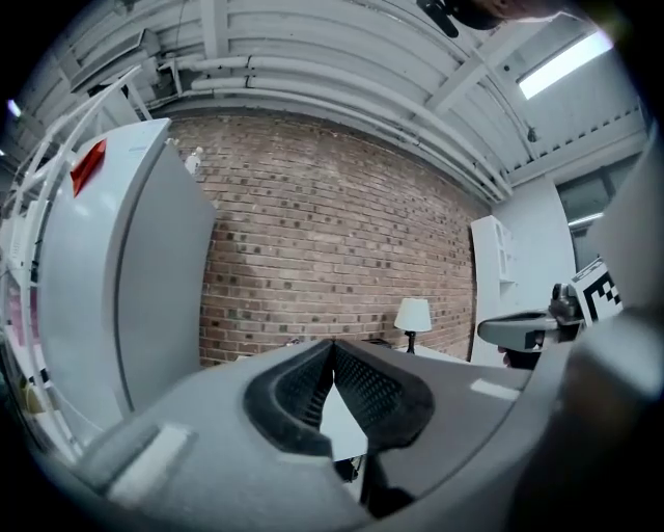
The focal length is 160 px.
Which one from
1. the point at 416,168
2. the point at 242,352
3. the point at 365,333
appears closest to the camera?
the point at 242,352

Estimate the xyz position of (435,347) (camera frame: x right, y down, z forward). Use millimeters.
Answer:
(882, 718, 1104)

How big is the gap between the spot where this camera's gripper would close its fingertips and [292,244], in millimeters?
814

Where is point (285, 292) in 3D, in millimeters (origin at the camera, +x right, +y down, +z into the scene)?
(-250, 158, 828)

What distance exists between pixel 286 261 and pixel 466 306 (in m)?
1.757

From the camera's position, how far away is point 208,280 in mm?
712

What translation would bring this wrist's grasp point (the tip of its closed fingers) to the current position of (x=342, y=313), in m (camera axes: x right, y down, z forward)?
(0.058, 0.243, 0.797)

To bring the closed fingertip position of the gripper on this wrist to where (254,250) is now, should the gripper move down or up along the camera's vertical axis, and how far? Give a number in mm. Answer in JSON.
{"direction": "up", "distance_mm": 122}

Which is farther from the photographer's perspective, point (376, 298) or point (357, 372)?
point (376, 298)

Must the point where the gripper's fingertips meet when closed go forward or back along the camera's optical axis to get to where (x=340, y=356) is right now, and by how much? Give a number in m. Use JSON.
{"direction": "back", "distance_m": 0.018}

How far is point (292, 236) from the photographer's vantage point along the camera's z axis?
2.885 feet

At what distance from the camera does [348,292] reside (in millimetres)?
932

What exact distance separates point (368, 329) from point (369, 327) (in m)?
0.015

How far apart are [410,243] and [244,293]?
46.45 inches

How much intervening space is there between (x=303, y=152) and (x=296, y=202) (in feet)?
1.401

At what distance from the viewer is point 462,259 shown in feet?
4.450

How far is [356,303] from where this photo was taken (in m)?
0.939

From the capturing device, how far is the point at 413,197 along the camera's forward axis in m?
1.231

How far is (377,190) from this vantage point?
1115 mm

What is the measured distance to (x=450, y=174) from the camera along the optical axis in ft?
5.008

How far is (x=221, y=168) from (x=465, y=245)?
7.529 feet

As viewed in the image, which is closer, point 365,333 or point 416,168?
point 365,333

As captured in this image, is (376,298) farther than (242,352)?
Yes

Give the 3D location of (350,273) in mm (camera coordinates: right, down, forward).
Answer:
(112, 63, 953)

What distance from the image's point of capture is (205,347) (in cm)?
65.4

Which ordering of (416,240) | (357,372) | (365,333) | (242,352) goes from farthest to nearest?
(416,240)
(365,333)
(242,352)
(357,372)

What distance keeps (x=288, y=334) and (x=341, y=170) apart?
1132 mm
